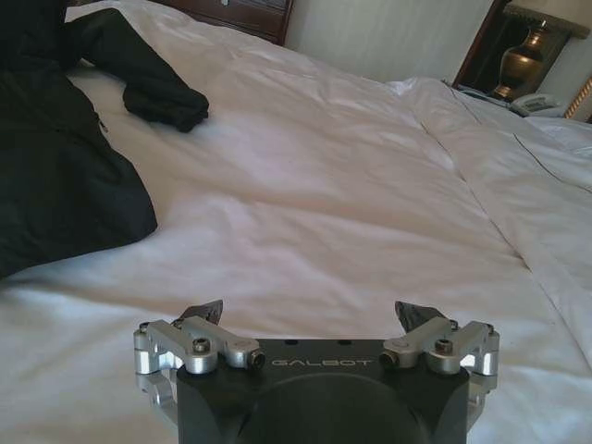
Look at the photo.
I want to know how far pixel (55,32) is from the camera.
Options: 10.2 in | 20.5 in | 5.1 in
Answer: 20.5 in
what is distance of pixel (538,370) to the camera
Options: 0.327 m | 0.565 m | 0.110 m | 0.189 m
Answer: 0.327 m
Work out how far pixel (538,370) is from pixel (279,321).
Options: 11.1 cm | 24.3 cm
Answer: 24.3 cm
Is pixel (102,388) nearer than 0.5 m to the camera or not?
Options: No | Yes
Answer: Yes
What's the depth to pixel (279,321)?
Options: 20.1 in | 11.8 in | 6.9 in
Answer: 11.8 in
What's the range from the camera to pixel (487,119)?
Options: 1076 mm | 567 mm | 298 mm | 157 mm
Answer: 1076 mm
